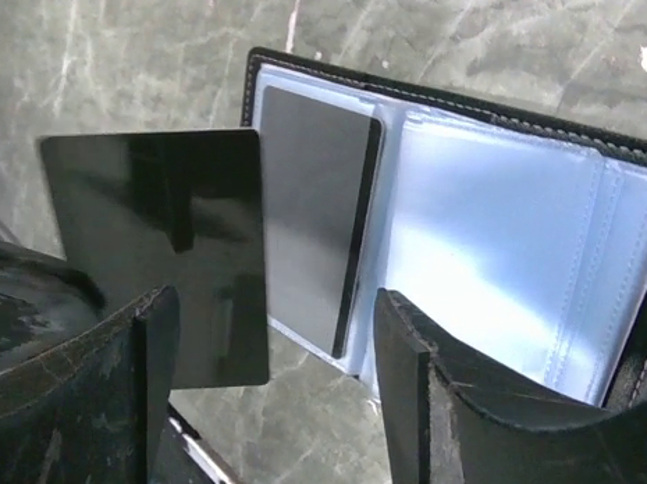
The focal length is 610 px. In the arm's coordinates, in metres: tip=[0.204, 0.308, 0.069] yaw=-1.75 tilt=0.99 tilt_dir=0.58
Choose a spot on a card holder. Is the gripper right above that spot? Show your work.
Card holder: at (646, 210)
Spot straight below the gripper: (406, 261)
Error right in the picture ≈ 0.064 m
Error up in the picture ≈ 0.024 m
Picture right, in the arm's axes = (cos(yaw), sin(yaw)) = (cos(-1.75), sin(-1.75)) = (-0.178, -0.984)
Picture up, in the arm's axes = (-sin(yaw), cos(yaw)) = (0.984, -0.178)
Move = error right * picture right + error up * picture up = 0.064 * (-0.178, -0.984) + 0.024 * (0.984, -0.178) = (0.012, -0.067) m
Goal = tip + move = (0.204, 0.308) + (0.012, -0.067) = (0.216, 0.241) m
Distance to move = sqrt(0.012^2 + (-0.067)^2) = 0.068 m
Lined up (within 0.02 m)? 0.068 >= 0.02, so no
